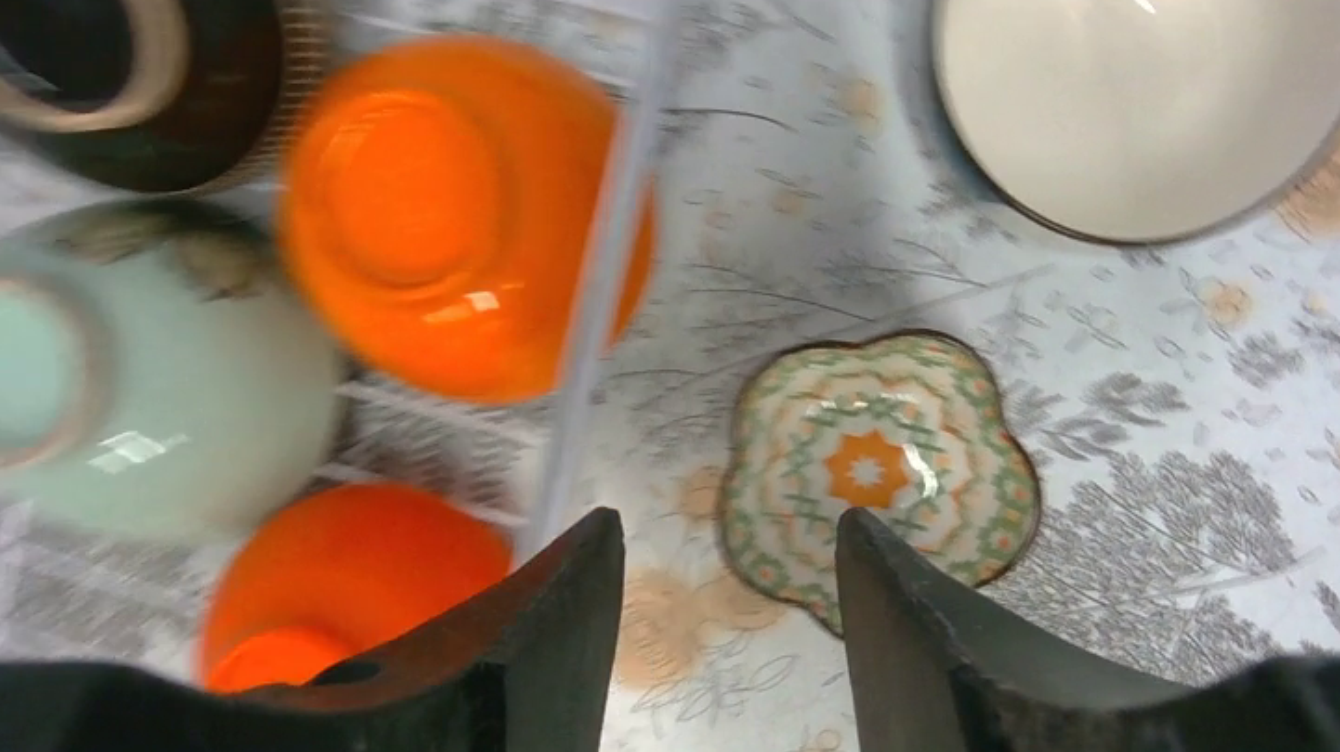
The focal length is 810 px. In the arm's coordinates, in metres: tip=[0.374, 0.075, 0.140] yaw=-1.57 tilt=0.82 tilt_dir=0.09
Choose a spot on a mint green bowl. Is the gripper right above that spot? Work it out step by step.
Mint green bowl: pixel (142, 361)
Going straight down, the gripper lands at: (768, 454)
Gap right in the image ≈ -0.170 m
Gap up in the image ≈ 0.032 m
Image right, in the arm's axes = (cos(yaw), sin(yaw)) = (cos(-1.57), sin(-1.57)) = (0.001, -1.000)
Image up, in the arm's axes = (-sin(yaw), cos(yaw)) = (1.000, 0.001)
Move = gap right × image right + gap up × image up = -0.170 × (0.001, -1.000) + 0.032 × (1.000, 0.001) = (0.032, 0.170) m
New position = tip + move = (0.374, 0.075) + (0.032, 0.170) = (0.406, 0.245) m
Length of the move = √(0.032² + 0.170²) = 0.173 m
Lined up (within 0.02 m)? 0.173 ≥ 0.02, so no
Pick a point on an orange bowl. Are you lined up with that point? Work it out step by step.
Orange bowl: pixel (448, 153)
Going straight down, the gripper lands at: (768, 454)
Gap right in the image ≈ -0.079 m
Gap up in the image ≈ 0.085 m
Image right, in the arm's axes = (cos(yaw), sin(yaw)) = (cos(-1.57), sin(-1.57)) = (0.001, -1.000)
Image up, in the arm's axes = (-sin(yaw), cos(yaw)) = (1.000, 0.001)
Move = gap right × image right + gap up × image up = -0.079 × (0.001, -1.000) + 0.085 × (1.000, 0.001) = (0.085, 0.079) m
New position = tip + move = (0.374, 0.075) + (0.085, 0.079) = (0.459, 0.154) m
Length of the move = √(0.085² + 0.079²) = 0.116 m
Lined up (within 0.02 m)? 0.116 ≥ 0.02, so no
